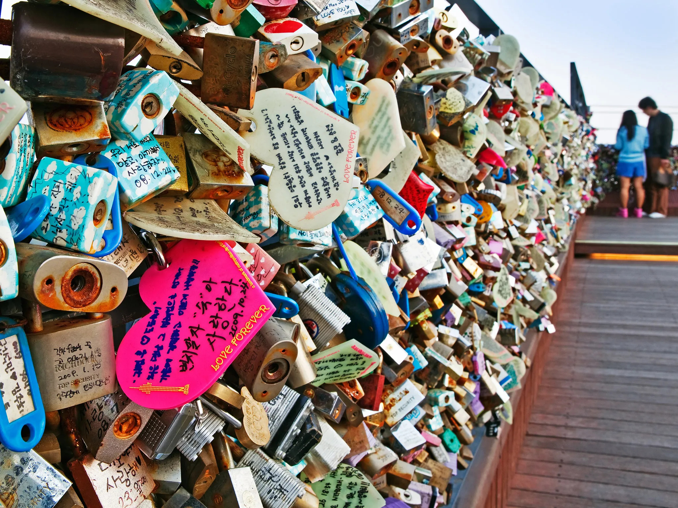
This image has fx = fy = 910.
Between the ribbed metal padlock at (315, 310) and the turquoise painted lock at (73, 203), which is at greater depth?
The ribbed metal padlock.
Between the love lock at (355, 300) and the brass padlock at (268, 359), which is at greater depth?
The love lock.
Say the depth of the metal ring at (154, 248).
438 millimeters.
